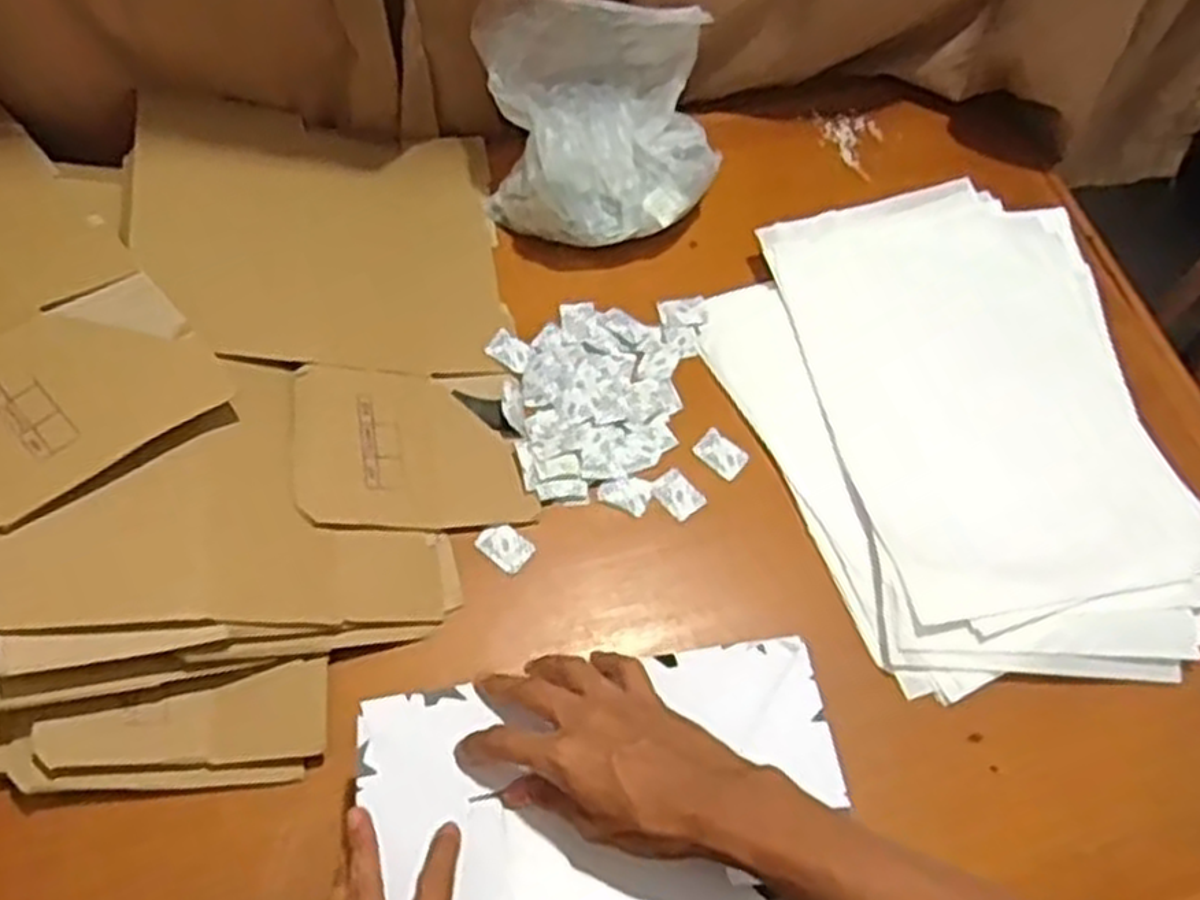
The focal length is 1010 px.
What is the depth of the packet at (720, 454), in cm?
80.5
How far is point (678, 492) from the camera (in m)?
0.79
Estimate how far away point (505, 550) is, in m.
0.76
